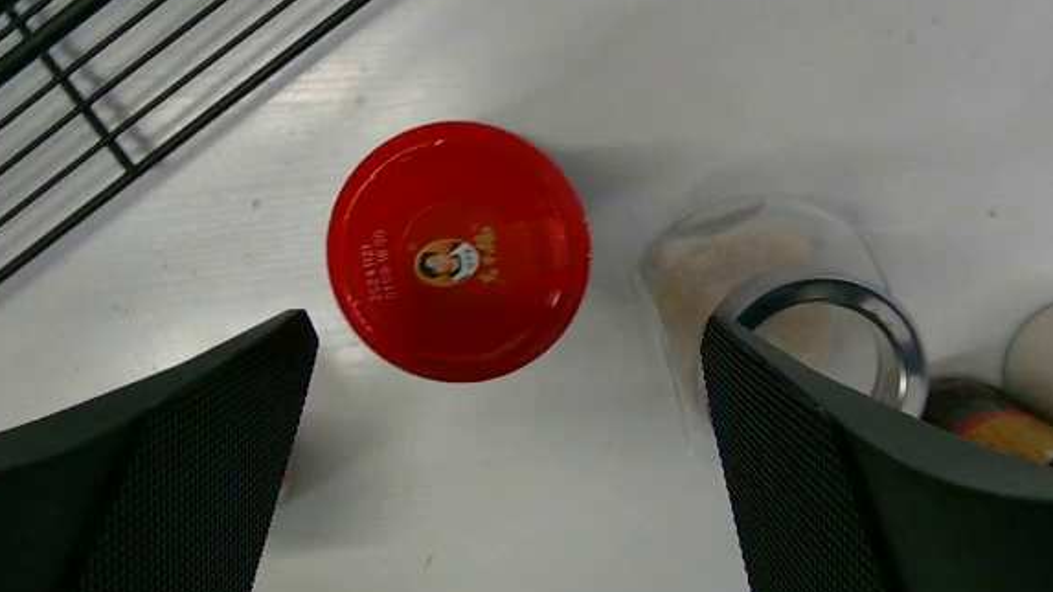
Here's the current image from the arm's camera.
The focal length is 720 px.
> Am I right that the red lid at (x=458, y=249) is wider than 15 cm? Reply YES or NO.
NO.
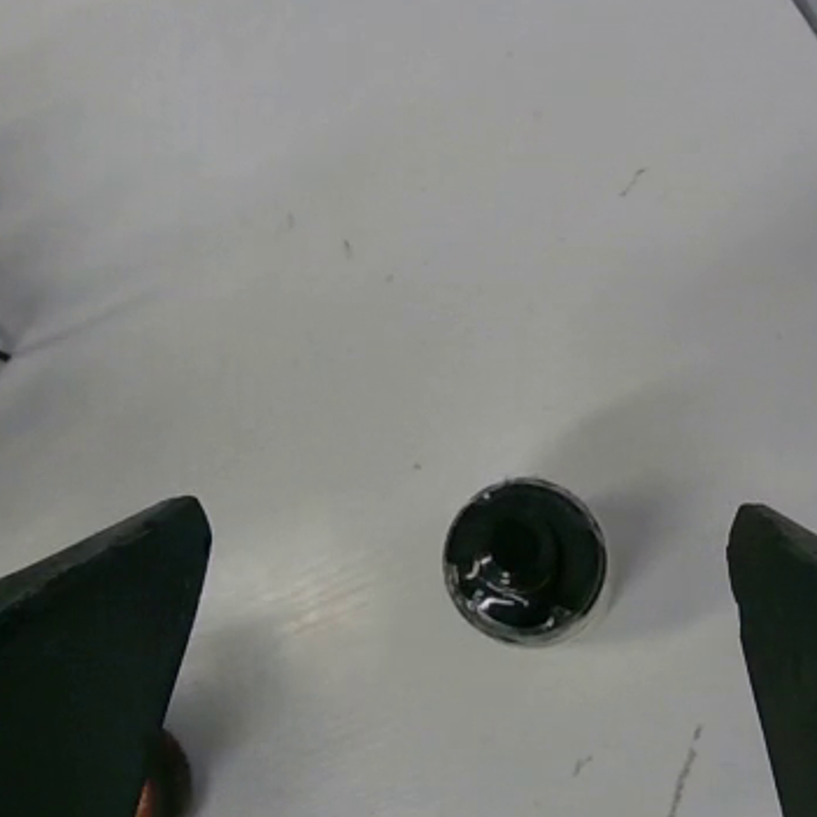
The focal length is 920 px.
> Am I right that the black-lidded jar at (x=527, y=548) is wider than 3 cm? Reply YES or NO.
YES.
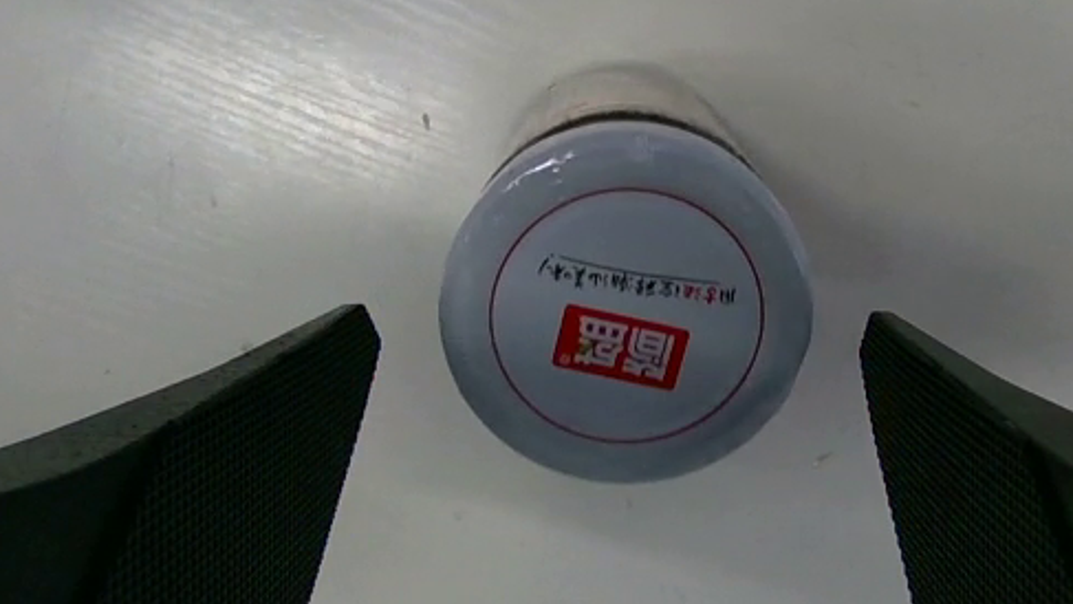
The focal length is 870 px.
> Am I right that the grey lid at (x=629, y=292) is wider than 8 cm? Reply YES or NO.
NO.
